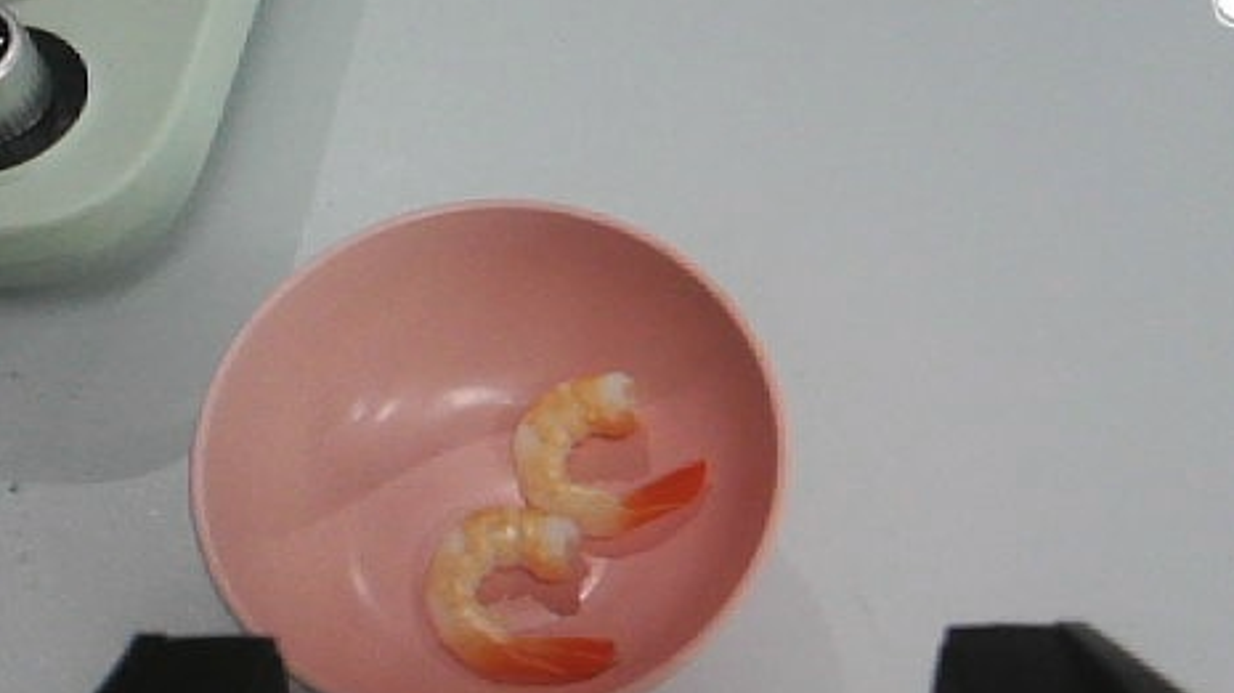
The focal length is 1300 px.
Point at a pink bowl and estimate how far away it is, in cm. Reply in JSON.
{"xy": [364, 402], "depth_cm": 34.0}
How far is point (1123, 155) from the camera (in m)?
0.412
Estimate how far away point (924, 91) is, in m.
0.425
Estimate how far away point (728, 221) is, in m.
0.399
